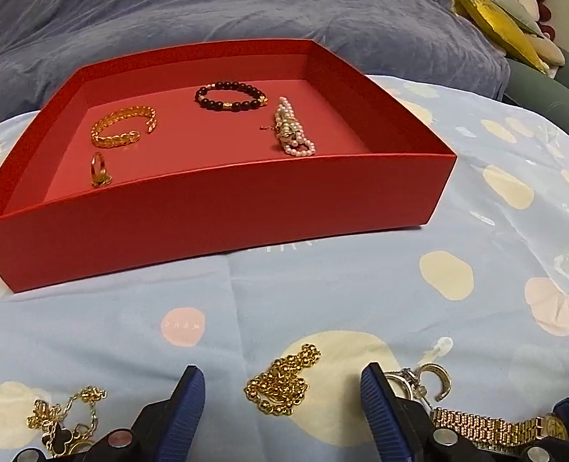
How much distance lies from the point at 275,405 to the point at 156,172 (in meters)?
0.16

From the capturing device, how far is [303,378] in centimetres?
11.9

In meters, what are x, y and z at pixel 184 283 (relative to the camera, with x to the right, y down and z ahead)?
(-0.046, 0.023, 0.146)

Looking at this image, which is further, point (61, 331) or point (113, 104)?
point (113, 104)

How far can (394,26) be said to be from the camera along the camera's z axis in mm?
815

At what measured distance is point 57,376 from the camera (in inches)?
4.17

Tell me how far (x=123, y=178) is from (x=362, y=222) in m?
0.15

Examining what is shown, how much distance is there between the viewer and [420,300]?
0.496 ft

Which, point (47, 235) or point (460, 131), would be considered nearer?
point (47, 235)

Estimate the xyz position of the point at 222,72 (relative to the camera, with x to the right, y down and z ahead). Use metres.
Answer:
(-0.062, -0.165, 0.313)

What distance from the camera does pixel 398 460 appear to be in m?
0.07

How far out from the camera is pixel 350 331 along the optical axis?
0.445 feet

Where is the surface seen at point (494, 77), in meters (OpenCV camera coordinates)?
(0.696, -0.557, 0.892)

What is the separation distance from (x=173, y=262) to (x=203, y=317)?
0.115 ft

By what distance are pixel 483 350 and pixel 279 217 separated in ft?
0.38

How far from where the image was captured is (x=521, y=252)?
187 mm

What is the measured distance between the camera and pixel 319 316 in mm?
140

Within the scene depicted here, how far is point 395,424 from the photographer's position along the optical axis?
0.248ft

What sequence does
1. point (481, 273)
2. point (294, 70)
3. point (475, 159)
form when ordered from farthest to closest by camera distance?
1. point (294, 70)
2. point (475, 159)
3. point (481, 273)

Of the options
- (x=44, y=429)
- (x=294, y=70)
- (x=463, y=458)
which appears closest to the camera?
(x=463, y=458)

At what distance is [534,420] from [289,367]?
0.11 metres

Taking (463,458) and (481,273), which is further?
(481,273)

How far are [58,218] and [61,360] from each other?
0.197ft
